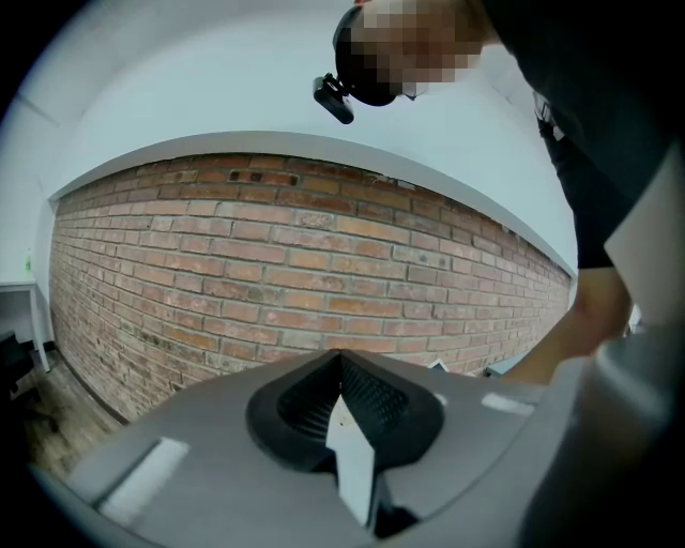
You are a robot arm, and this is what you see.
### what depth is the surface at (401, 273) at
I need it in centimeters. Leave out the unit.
47.8

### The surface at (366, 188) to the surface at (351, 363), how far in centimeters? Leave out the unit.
48.7

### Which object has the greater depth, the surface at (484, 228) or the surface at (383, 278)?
surface at (484, 228)

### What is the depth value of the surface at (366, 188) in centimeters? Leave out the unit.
45.8

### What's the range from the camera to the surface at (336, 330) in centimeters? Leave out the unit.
44.7

